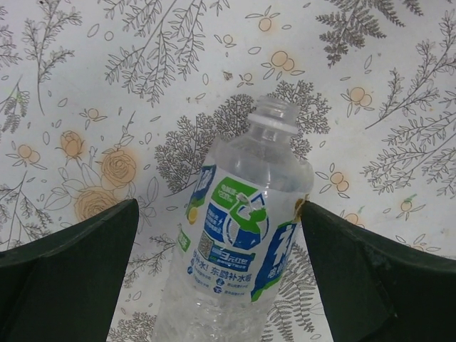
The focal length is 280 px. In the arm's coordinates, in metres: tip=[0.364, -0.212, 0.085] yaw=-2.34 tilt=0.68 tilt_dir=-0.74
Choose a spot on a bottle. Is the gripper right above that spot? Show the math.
Bottle: at (236, 236)
Going straight down, the gripper lands at: (219, 207)
Gap right in the picture: about 0.010 m
Gap up in the picture: about -0.013 m
Picture right, in the arm's axes = (cos(yaw), sin(yaw)) = (cos(-2.34), sin(-2.34)) = (-0.696, -0.718)
Picture up, in the arm's axes = (-sin(yaw), cos(yaw)) = (0.718, -0.696)
Move = gap right * picture right + gap up * picture up = 0.010 * (-0.696, -0.718) + (-0.013) * (0.718, -0.696) = (-0.016, 0.002) m
New position = tip + move = (0.364, -0.212) + (-0.016, 0.002) = (0.348, -0.210) m
Distance to move = sqrt((-0.016)^2 + 0.002^2) = 0.016 m
Lined up (within 0.02 m)? 0.016 < 0.02, so yes
